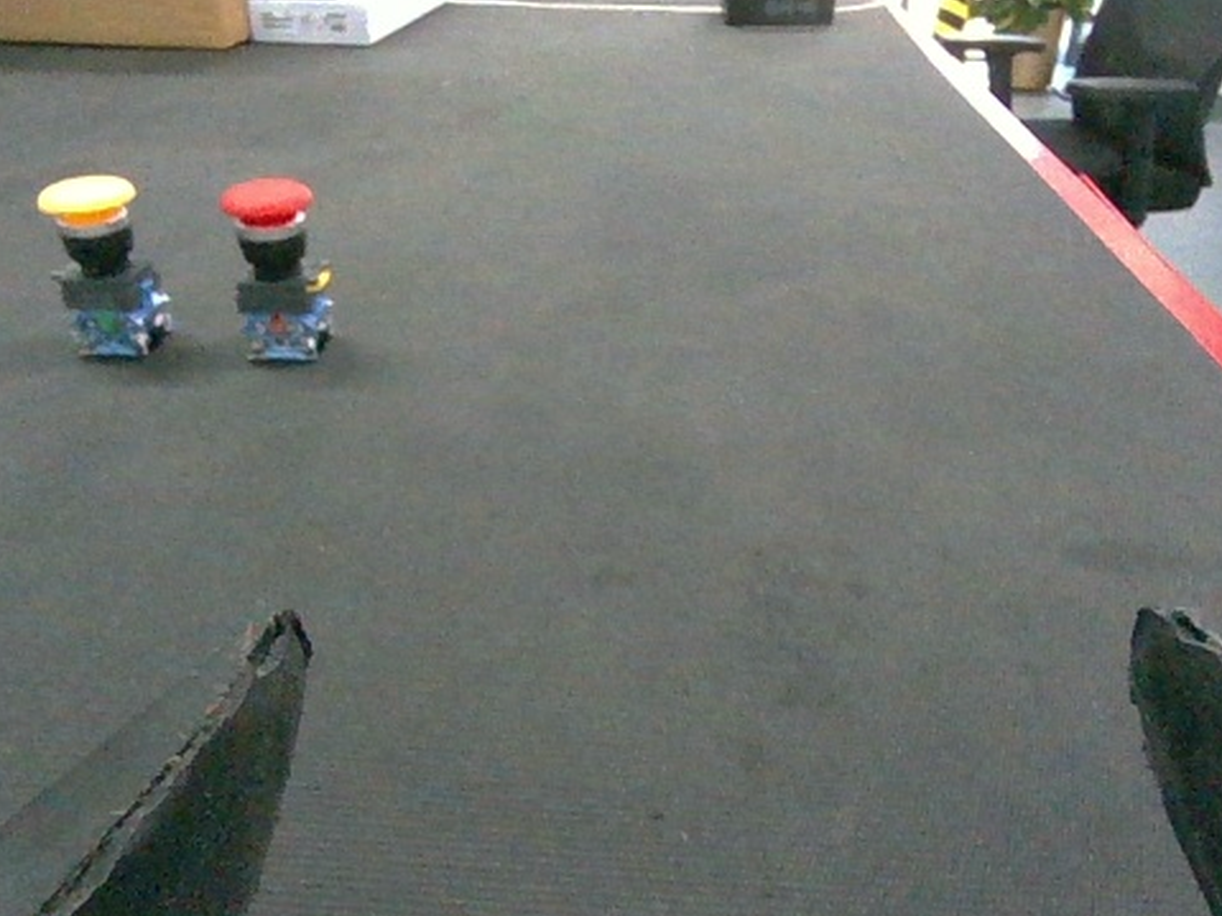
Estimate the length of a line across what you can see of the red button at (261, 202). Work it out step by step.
Physical size ~ 3.8 cm
Opposite edges: (220, 202), (312, 202)
Size in pixels = 312 - 220 = 92 px
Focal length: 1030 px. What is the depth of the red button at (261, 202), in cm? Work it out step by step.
Depth = focal length * physical size / size in pixels = 1030 * 3.8 / 92 = 42.5 cm
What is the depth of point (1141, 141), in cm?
192.0
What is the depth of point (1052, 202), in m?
0.721
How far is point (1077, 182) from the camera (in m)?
0.762
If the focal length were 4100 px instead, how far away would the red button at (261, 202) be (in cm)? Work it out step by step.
Depth = focal length * physical size / size in pixels = 4100 * 3.8 / 92 = 169.3 cm
